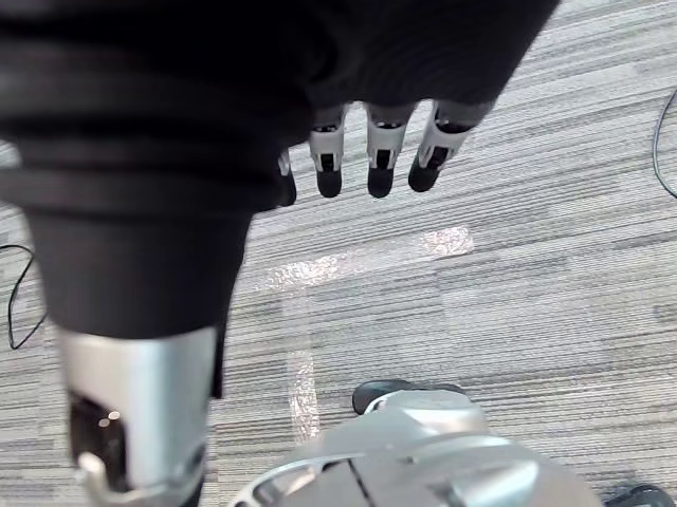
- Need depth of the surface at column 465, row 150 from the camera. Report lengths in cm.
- 67.1 centimeters.
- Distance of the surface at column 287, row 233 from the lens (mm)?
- 742 millimeters.
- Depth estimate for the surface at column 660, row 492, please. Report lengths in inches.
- 17.6 inches.
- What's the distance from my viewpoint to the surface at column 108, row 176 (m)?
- 0.078 meters.
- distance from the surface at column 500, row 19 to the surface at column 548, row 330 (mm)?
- 626 millimeters.
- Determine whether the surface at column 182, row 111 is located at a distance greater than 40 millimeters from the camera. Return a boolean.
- True
